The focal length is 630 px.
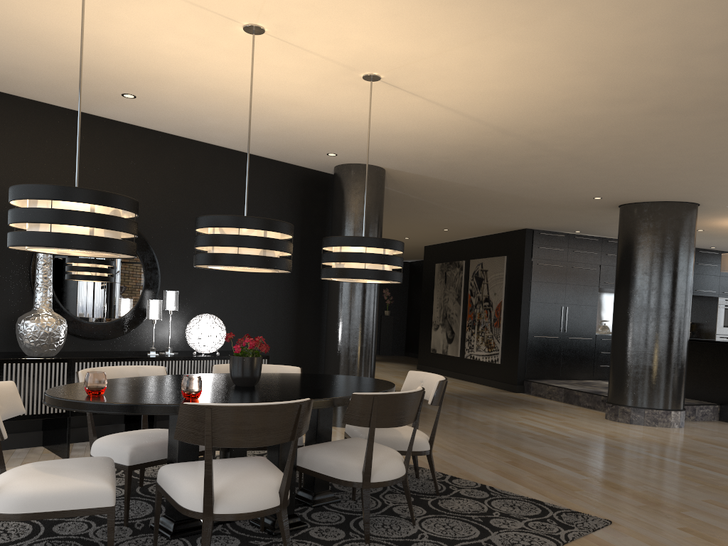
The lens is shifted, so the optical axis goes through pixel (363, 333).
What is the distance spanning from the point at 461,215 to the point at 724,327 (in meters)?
6.29

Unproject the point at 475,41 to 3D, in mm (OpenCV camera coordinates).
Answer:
(617, -1607, 3458)

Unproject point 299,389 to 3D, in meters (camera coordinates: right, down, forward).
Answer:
(-0.35, 0.31, 3.46)

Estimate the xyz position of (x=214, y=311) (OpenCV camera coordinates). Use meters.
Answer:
(-1.45, -0.21, 6.09)

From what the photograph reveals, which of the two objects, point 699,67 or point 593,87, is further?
point 593,87

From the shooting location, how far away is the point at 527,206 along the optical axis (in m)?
8.39

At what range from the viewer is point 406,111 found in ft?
15.4

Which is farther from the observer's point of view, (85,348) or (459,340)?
(459,340)

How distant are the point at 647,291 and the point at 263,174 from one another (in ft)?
15.7

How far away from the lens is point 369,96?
443 centimetres

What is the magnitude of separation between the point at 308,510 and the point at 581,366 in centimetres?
827

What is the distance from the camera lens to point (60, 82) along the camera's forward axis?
14.6 feet

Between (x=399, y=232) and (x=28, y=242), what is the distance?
954cm

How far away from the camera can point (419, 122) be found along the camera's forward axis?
4.97 metres

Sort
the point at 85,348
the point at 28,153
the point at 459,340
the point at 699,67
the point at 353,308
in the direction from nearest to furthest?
the point at 699,67, the point at 28,153, the point at 85,348, the point at 353,308, the point at 459,340

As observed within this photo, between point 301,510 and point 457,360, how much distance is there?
29.1 feet

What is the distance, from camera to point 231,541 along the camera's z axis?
3192mm

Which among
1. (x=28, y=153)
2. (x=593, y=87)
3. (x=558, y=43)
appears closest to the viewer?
(x=558, y=43)

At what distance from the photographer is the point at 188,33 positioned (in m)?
3.54

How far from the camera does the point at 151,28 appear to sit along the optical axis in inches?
138

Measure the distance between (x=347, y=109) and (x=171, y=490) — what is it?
10.3 ft

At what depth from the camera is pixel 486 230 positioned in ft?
35.8
